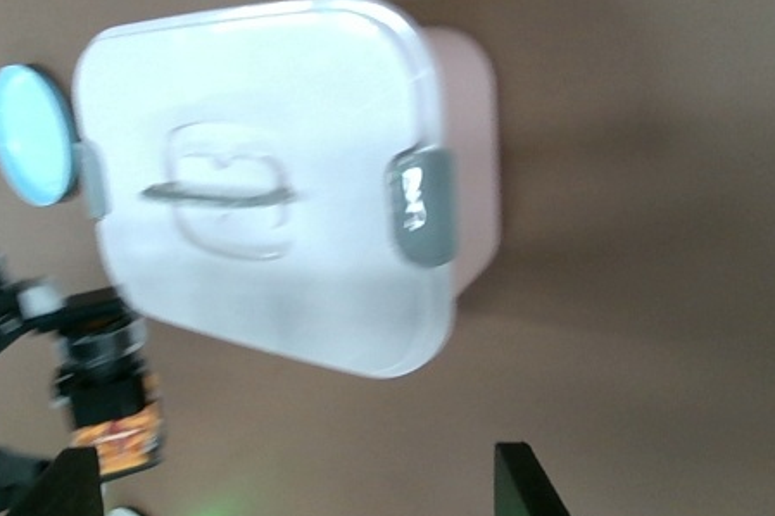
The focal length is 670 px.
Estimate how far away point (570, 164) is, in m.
0.472
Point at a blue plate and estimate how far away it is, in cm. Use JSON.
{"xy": [28, 132], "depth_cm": 87.4}
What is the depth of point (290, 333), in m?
0.464
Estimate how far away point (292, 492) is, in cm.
75.7
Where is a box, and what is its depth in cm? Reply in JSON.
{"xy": [278, 201], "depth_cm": 43.3}
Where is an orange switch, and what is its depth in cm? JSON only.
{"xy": [118, 435], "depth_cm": 27.3}
